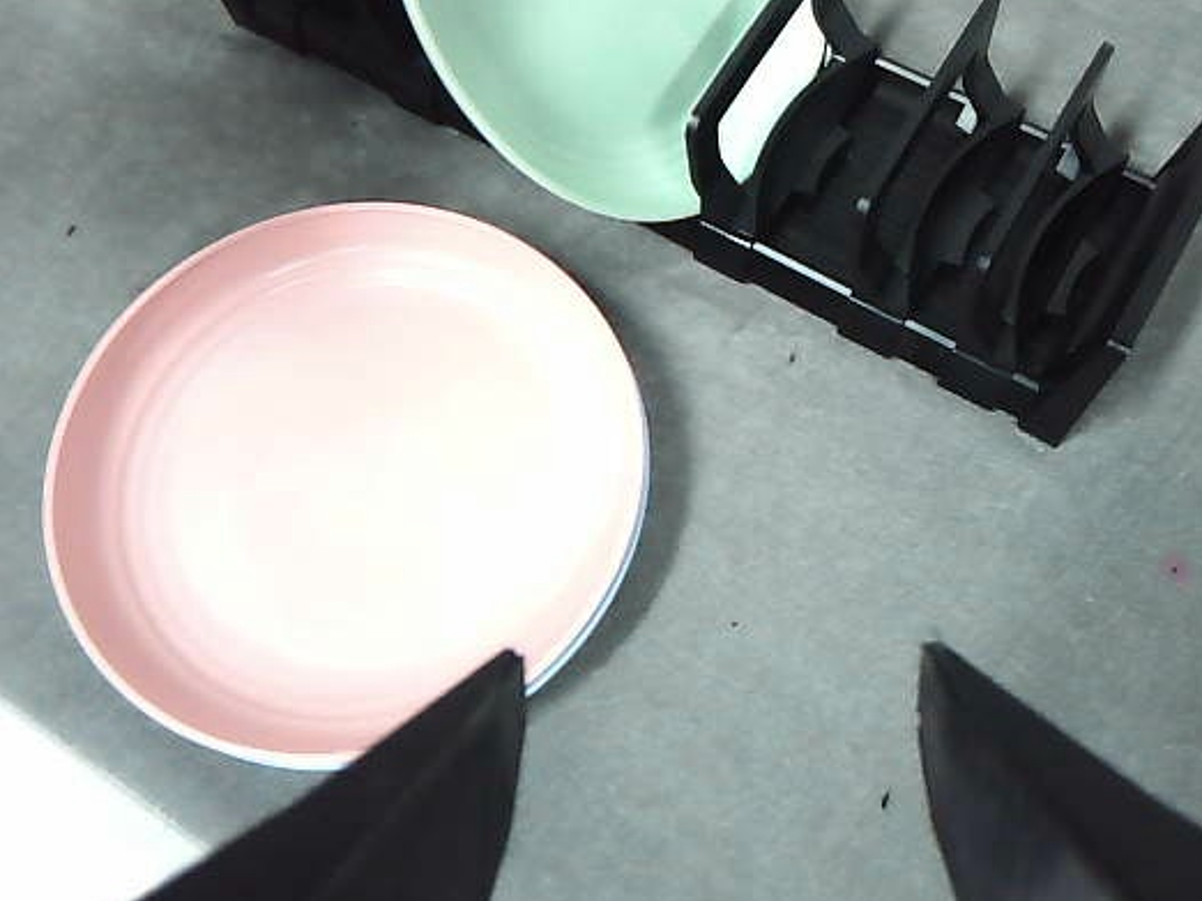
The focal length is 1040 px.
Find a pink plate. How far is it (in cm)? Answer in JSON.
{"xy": [341, 471], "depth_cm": 38.4}
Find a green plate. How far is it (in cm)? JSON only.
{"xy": [595, 21], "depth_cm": 38.6}
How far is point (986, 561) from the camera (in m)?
0.37
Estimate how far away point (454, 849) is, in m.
0.10
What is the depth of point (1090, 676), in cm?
35.9
